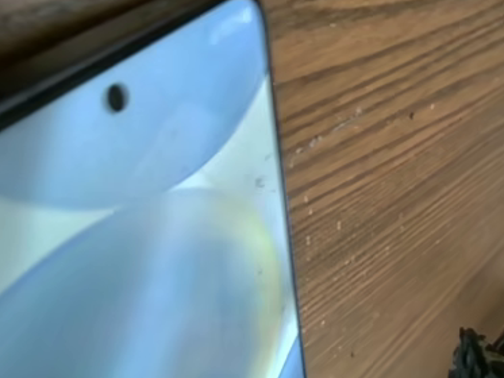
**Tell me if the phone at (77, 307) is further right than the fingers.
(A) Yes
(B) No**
(B)

